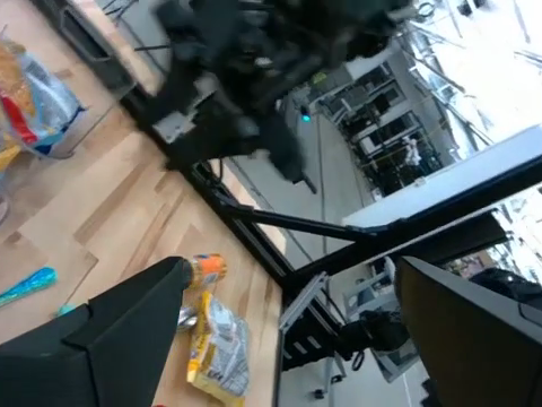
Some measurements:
To get my fingers lined up with the packet at 217,374, which way and how far do I move sideways (millimetres)?
left: 65 millimeters
